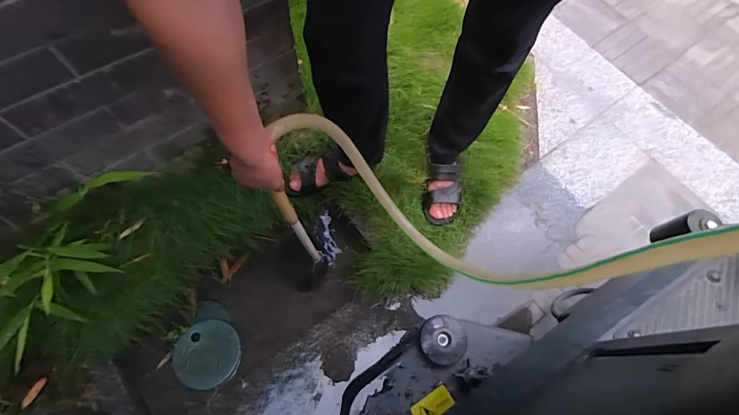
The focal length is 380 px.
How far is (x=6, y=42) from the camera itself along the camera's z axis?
1.645 ft

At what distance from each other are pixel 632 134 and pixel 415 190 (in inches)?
30.27

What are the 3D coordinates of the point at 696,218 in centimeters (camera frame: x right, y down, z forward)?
(64.9, 2.1, 75.0)

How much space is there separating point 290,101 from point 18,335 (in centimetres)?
71.7

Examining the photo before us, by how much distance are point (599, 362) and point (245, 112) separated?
1.779ft

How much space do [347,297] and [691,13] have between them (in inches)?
65.35

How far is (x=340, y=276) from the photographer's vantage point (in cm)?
97.7

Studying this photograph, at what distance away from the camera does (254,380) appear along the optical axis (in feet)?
2.870

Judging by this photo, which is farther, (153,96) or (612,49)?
(612,49)

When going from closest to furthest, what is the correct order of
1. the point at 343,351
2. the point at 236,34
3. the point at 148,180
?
the point at 236,34, the point at 148,180, the point at 343,351

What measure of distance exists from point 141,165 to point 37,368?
0.478 meters

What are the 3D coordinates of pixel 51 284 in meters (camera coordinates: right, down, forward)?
(-0.569, 0.137, 0.674)

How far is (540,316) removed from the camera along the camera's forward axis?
964 millimetres

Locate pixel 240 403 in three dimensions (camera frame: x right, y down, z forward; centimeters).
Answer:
(-29.0, 44.3, 85.1)

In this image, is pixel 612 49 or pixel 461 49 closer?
pixel 461 49

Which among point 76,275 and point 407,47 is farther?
point 407,47

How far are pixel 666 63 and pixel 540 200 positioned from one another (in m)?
0.765

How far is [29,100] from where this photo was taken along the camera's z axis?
0.575 meters

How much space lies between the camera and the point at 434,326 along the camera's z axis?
30.89 inches

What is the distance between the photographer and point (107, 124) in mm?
673

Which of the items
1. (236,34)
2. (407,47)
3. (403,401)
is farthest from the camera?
(407,47)

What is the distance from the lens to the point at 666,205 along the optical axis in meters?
1.094

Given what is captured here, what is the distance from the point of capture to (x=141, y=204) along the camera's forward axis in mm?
821
